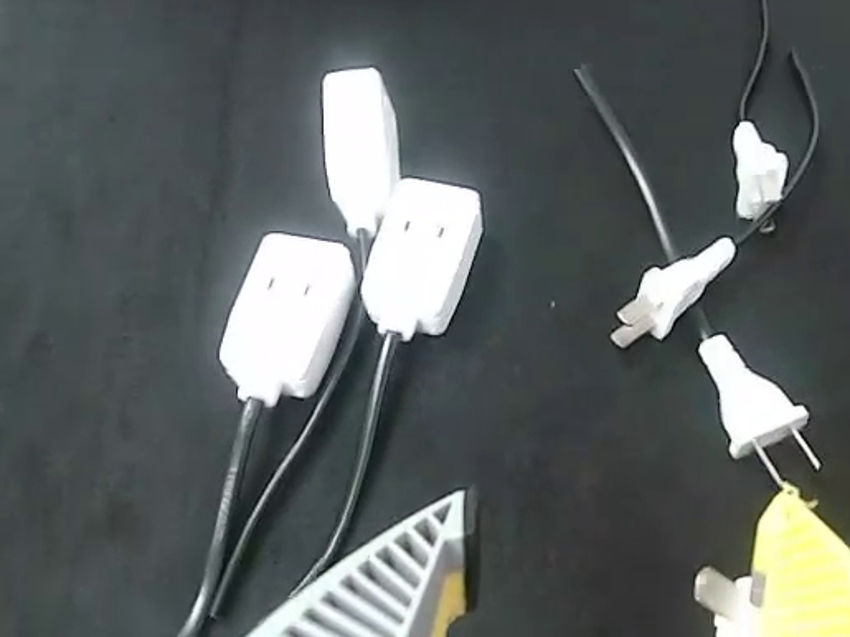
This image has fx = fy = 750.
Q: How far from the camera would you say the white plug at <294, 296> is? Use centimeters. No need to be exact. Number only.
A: 23
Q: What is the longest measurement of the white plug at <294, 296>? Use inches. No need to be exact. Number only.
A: 2
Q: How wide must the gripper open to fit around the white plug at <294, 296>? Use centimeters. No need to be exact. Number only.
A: 3
